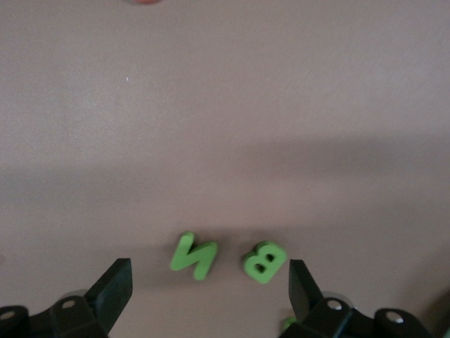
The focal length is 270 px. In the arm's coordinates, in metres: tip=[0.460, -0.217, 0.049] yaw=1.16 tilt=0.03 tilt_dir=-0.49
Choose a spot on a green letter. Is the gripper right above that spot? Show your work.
Green letter: pixel (202, 255)
Going straight down, the gripper lands at: (214, 240)
Error right in the image ≈ -0.010 m
Error up in the image ≈ -0.010 m
Image right, in the arm's axes = (cos(yaw), sin(yaw)) = (cos(1.16), sin(1.16)) = (0.399, 0.917)
Image up, in the arm's axes = (-sin(yaw), cos(yaw)) = (-0.917, 0.399)
Move = error right · image right + error up · image up = -0.010 · (0.399, 0.917) + (-0.010) · (-0.917, 0.399) = (0.005, -0.013) m
New position = tip + move = (0.460, -0.217) + (0.005, -0.013) = (0.465, -0.230) m
Distance to move = √(0.005² + (-0.013)²) = 0.014 m
Lined up (within 0.02 m)? 0.014 < 0.02, so yes
